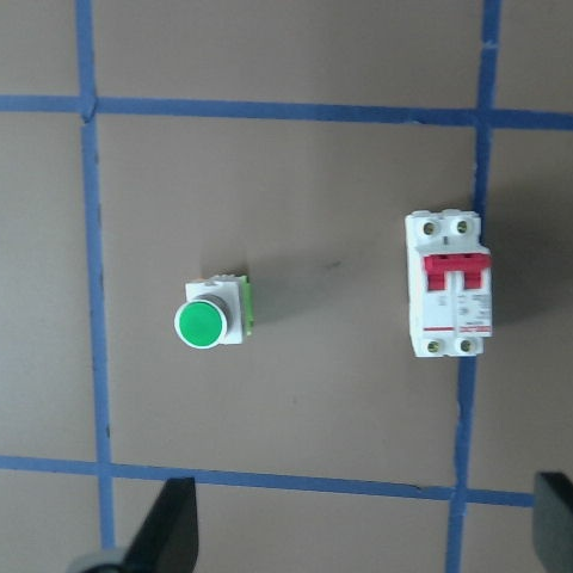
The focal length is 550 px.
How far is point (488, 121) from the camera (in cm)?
32.2
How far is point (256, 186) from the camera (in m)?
0.339
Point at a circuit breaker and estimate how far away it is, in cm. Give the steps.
Position in the image: (450, 284)
Edges: (446, 210), (452, 356)
Size in pixels = √((452 - 446)² + (356 - 210)²) = 146 px
Actual size ≈ 8.1 cm
Depth = focal length × actual size / size in pixels = 550 × 8.1 / 146 = 30.5 cm
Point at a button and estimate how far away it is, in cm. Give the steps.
Position in the image: (213, 318)
Edges: (182, 305), (218, 341)
Size in pixels = √((218 - 182)² + (341 - 305)²) = 51 px
Actual size ≈ 2.7 cm
Depth = focal length × actual size / size in pixels = 550 × 2.7 / 51 = 29.1 cm
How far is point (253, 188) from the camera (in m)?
0.339
